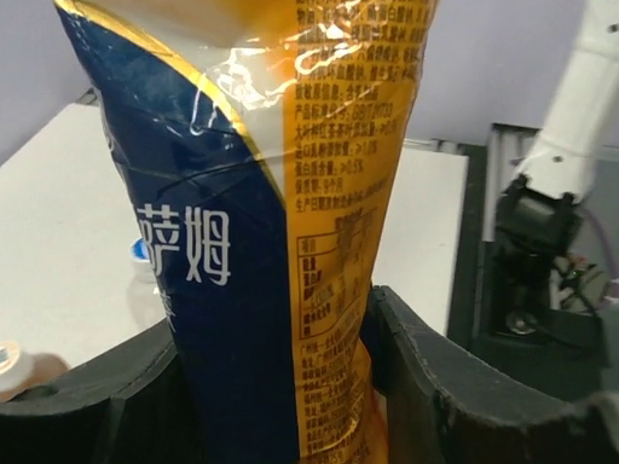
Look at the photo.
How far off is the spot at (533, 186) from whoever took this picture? It's 50.7 cm away.
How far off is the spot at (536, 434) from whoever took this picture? It's 4.2 cm away.
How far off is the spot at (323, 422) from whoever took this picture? It's 9.5 cm away.
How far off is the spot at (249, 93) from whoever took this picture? It's 6.7 cm away.
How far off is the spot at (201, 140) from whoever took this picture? It's 6.9 cm away.
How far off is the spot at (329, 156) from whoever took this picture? It's 7.1 cm away.
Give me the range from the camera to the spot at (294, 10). The spot at (294, 10) sits about 6.6 cm away.
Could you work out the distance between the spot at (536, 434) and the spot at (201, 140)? Approximately 5.1 cm.
